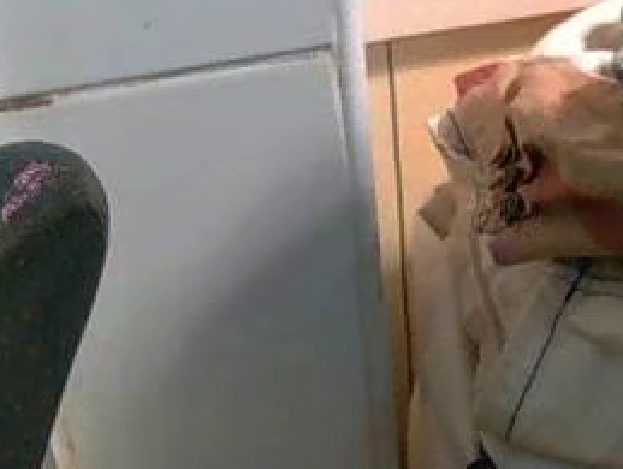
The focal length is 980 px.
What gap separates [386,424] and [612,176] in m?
0.165

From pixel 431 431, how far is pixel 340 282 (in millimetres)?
85

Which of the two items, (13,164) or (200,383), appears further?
(200,383)

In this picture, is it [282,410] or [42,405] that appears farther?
[282,410]

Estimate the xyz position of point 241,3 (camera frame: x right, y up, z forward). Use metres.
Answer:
(-0.025, 0.081, 0.339)

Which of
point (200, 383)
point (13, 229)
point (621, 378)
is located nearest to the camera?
point (13, 229)

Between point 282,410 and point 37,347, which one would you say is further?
point 282,410

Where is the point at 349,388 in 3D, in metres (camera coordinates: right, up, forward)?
(0.017, -0.066, 0.437)

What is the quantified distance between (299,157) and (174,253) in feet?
0.199

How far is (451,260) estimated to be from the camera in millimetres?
443

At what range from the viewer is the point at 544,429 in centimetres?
34.9

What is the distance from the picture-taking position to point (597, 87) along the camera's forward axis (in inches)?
15.48

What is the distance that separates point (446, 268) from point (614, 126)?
10.9 centimetres

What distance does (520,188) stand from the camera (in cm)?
38.9

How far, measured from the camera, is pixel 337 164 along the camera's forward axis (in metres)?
0.383

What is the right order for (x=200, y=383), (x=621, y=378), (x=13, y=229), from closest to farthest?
(x=13, y=229) < (x=621, y=378) < (x=200, y=383)

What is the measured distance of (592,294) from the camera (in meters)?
0.349

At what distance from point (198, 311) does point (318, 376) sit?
0.065 meters

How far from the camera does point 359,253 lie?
0.407 metres

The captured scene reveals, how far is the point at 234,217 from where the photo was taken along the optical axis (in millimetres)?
381

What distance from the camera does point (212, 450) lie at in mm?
433

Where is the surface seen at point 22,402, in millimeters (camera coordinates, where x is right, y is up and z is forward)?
(-24, -14, 82)

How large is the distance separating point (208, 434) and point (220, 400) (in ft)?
0.056
